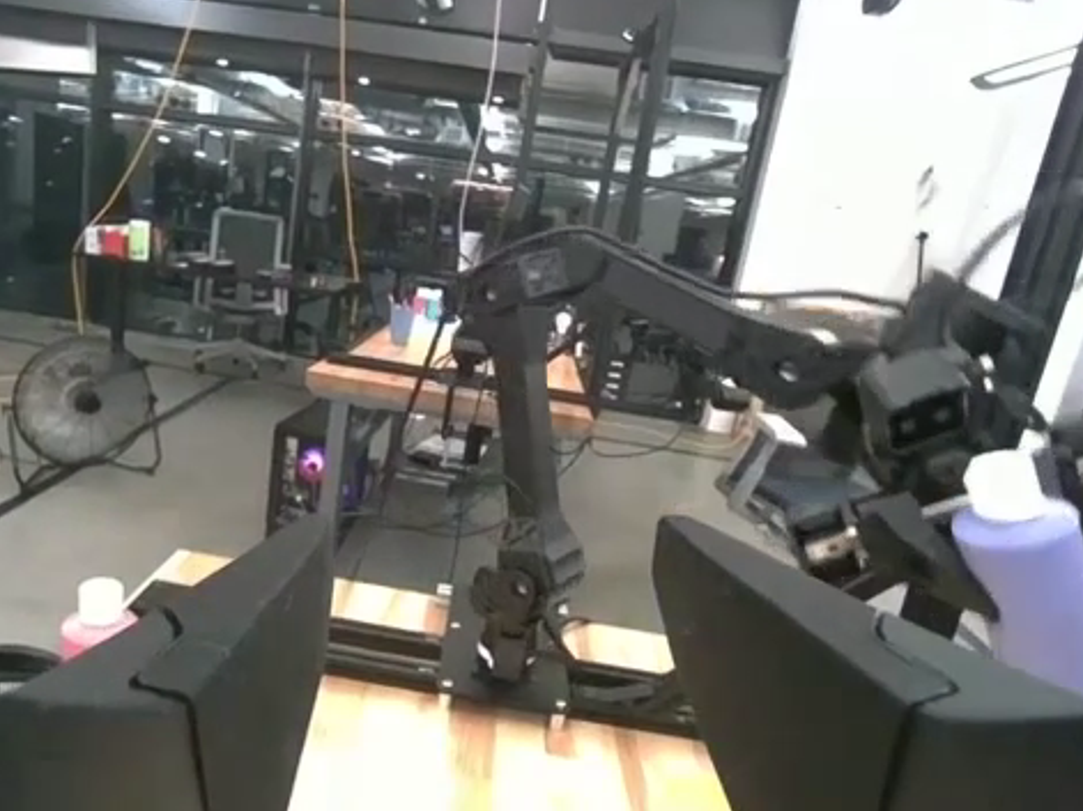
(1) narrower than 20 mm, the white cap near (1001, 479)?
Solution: No.
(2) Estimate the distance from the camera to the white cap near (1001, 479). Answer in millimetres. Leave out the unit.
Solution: 363
